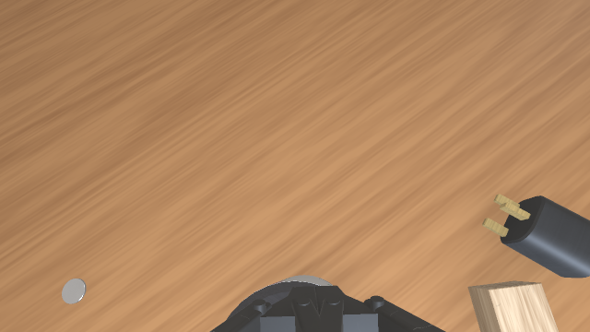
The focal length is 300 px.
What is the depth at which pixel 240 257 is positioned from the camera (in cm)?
24.5

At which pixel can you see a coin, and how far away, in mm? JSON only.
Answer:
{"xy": [74, 290], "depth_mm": 244}

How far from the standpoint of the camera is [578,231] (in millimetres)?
198

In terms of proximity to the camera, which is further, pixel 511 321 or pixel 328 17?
pixel 328 17

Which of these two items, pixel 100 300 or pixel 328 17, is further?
pixel 328 17

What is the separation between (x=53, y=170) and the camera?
0.926 ft

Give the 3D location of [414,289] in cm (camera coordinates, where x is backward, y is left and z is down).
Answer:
(-22.9, -9.0, 9.3)

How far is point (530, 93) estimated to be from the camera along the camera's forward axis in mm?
272

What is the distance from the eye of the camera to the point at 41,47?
0.330 meters

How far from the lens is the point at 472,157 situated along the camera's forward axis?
0.846 ft

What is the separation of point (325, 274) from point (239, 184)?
0.104 m

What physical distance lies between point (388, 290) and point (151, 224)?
0.658 ft

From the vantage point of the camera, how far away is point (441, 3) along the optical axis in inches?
12.22

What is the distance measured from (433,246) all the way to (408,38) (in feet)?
0.654

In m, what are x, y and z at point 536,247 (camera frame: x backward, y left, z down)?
(-0.203, -0.161, 0.055)

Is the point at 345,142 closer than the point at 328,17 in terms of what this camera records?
Yes

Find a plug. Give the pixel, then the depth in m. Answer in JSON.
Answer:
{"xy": [546, 234], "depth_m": 0.199}

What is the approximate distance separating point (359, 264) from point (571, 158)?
197 mm

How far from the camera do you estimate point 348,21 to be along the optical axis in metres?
0.312
